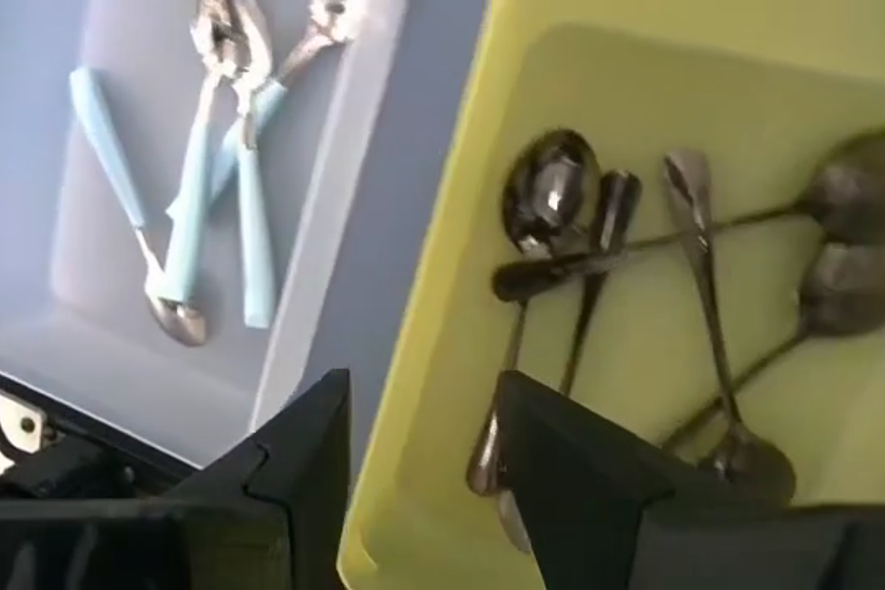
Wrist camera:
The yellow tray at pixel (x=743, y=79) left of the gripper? No
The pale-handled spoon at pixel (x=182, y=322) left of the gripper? Yes
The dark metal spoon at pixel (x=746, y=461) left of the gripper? No
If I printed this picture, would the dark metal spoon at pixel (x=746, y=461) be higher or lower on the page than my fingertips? Lower
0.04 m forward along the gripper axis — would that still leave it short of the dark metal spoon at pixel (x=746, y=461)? Yes
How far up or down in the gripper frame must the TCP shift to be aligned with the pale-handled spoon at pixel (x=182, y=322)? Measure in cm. 5.6 down
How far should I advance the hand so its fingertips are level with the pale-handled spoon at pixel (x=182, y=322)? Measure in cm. 17.6
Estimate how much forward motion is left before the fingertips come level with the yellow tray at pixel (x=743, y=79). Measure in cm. 12.5
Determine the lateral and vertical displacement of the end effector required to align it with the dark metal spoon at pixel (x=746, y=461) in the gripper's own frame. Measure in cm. 14.6 right, 8.5 down
